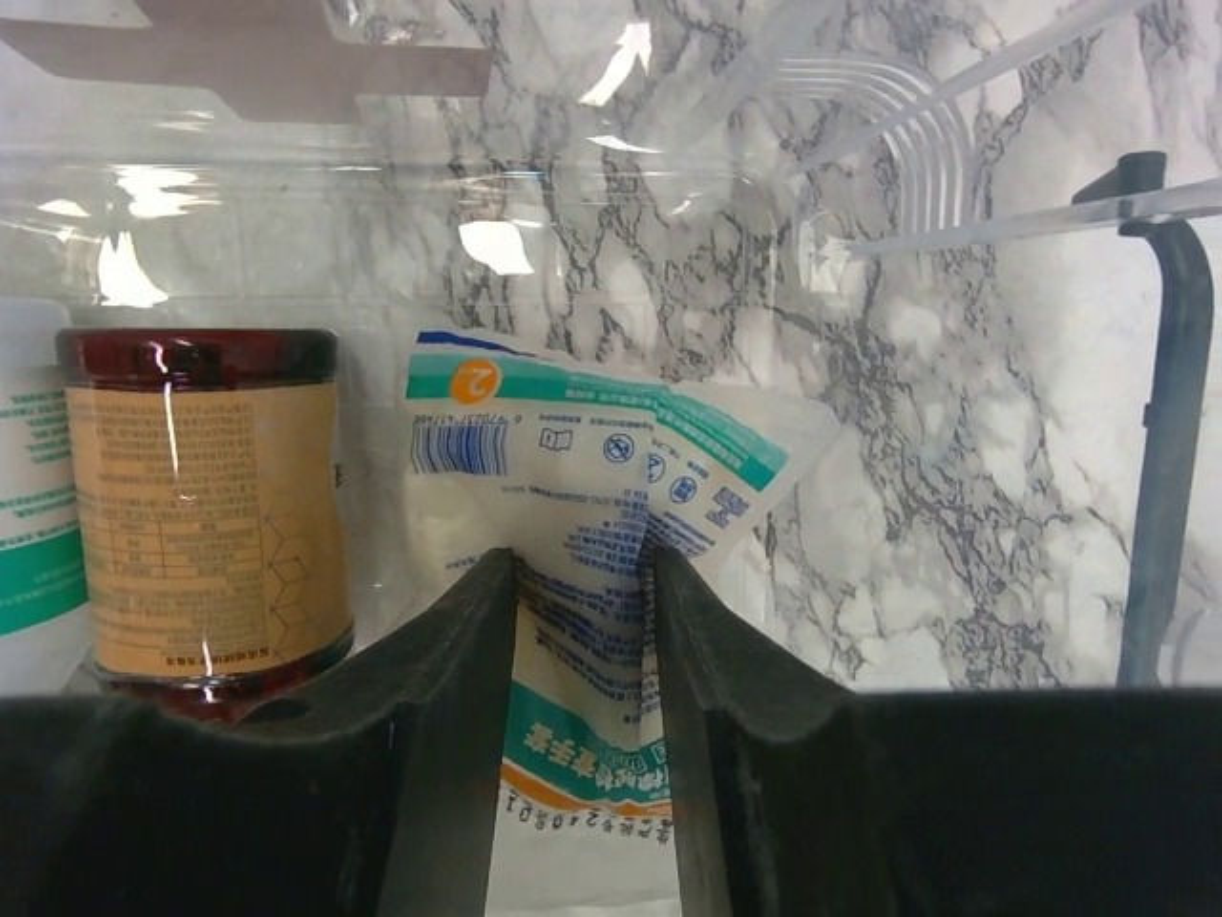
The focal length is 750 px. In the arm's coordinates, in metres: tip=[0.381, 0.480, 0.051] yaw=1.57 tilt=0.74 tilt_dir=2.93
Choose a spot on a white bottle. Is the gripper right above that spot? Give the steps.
White bottle: at (44, 621)
Where the gripper would land: (585, 561)
Gap right in the picture: about -0.096 m
Gap up in the picture: about -0.004 m
Picture right, in the arm's axes = (cos(yaw), sin(yaw)) = (cos(1.57), sin(1.57)) = (0.001, 1.000)
Picture up, in the arm's axes = (-sin(yaw), cos(yaw)) = (-1.000, 0.001)
Move = gap right * picture right + gap up * picture up = -0.096 * (0.001, 1.000) + (-0.004) * (-1.000, 0.001) = (0.004, -0.096) m
Goal = tip + move = (0.381, 0.480) + (0.004, -0.096) = (0.385, 0.384) m
Length of the move = sqrt(0.004^2 + (-0.096)^2) = 0.096 m
Lined up (within 0.02 m)? 0.096 >= 0.02, so no
